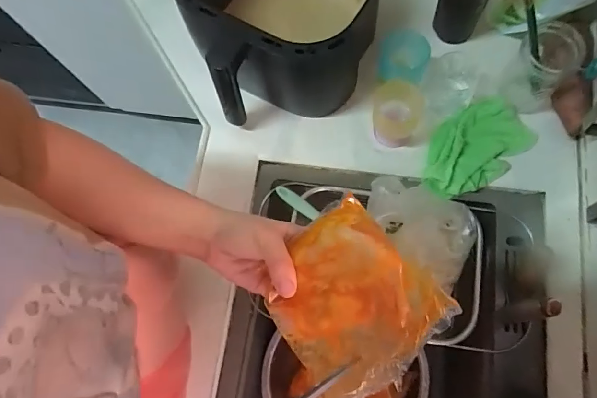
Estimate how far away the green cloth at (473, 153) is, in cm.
59.2
